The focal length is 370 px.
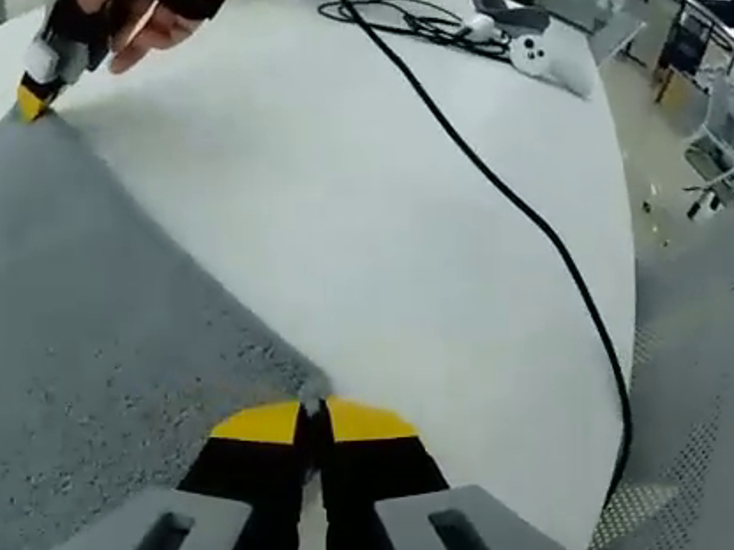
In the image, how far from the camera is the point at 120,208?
163mm

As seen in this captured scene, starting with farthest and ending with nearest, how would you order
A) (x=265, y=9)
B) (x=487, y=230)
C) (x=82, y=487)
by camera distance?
(x=265, y=9) → (x=487, y=230) → (x=82, y=487)

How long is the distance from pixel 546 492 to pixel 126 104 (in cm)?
35.7

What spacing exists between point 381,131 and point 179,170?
0.142m

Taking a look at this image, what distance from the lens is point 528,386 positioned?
0.501ft

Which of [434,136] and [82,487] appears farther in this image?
[434,136]

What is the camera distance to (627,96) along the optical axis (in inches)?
134.85

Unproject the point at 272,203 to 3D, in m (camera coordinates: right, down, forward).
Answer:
(-0.049, -0.037, 0.189)

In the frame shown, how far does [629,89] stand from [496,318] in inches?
215.32

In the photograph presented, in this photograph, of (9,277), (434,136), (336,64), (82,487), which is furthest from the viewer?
(336,64)

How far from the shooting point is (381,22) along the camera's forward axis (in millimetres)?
461

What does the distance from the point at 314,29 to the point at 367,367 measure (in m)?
0.424

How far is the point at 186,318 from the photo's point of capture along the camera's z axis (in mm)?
136

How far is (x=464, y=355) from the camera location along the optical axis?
0.516 feet

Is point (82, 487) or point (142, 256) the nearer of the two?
point (82, 487)

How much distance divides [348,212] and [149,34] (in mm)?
178

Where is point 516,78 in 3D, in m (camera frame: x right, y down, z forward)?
(0.203, -0.249, 0.414)

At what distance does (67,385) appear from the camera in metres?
0.104

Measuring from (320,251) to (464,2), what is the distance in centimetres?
96.7

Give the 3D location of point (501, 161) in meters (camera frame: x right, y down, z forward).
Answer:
(0.105, -0.084, 0.263)

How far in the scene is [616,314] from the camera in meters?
0.190

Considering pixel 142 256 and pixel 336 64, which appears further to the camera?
pixel 336 64

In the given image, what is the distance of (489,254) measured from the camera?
198mm
